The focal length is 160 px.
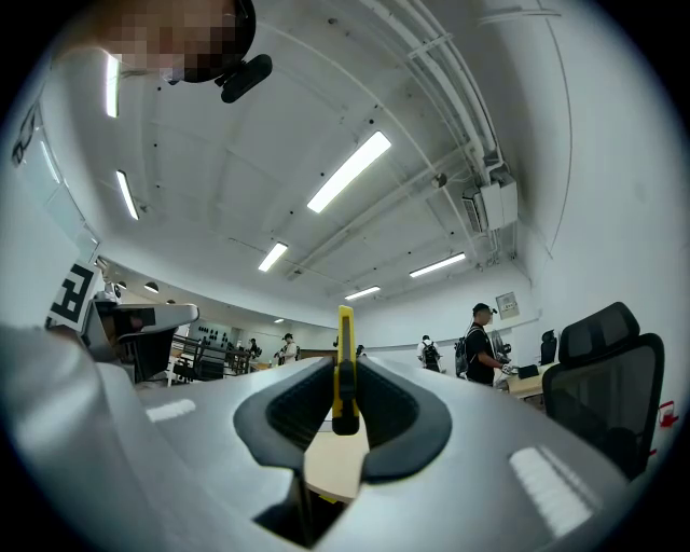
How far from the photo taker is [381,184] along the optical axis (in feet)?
8.092

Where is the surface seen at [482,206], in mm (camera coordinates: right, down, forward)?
(2020, -1011, 1870)

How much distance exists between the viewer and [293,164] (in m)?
2.227

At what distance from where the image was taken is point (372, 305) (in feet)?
20.222

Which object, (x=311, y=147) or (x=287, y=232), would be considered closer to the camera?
(x=311, y=147)

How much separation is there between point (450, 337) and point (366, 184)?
14.182ft

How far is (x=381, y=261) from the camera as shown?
168.48 inches

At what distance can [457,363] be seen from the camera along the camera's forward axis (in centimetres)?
151.9

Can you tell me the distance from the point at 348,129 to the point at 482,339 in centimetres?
304.0

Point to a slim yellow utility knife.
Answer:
(345,373)

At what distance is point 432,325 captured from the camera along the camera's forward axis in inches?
170.26

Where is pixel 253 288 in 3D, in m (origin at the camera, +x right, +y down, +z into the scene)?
(-2.605, 0.381, 4.289)

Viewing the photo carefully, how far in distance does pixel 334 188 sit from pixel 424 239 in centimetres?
257.1

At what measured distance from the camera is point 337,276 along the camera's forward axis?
5.160 meters

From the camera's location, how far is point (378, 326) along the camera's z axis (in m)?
5.689

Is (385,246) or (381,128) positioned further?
(385,246)

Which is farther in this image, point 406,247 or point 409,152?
point 406,247

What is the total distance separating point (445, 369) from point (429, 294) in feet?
7.240
